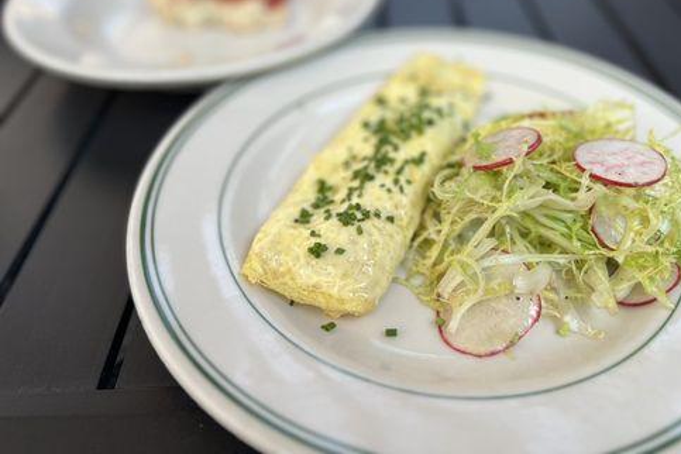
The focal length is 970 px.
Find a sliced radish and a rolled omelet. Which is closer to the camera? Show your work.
Sliced radish: pixel (492, 324), depth ≈ 36.2 cm
Rolled omelet: pixel (367, 191), depth ≈ 40.2 cm
Compare the depths: 36.2 < 40.2
Closer: sliced radish
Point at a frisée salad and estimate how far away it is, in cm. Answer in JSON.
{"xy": [553, 226], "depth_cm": 38.1}
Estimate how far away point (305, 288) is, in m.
0.363
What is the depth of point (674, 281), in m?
0.365
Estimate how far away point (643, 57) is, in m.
0.540
